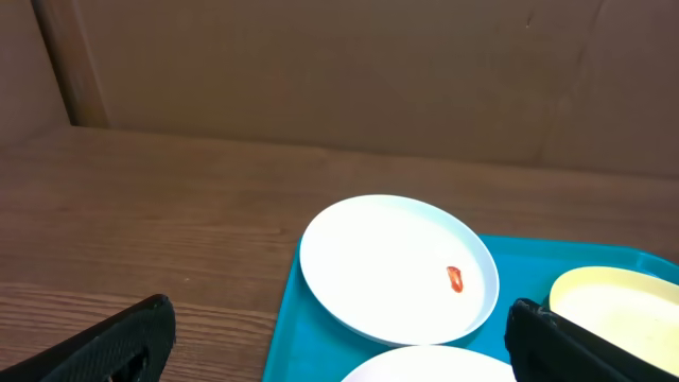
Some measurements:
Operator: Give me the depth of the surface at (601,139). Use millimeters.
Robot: 583 millimeters
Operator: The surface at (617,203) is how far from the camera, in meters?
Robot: 0.512 meters
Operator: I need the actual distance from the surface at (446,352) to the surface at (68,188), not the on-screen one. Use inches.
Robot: 19.4 inches
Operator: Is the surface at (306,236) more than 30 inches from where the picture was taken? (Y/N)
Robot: N
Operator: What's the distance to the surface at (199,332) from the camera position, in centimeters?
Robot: 27.5 centimeters
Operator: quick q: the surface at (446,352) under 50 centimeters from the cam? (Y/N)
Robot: Y
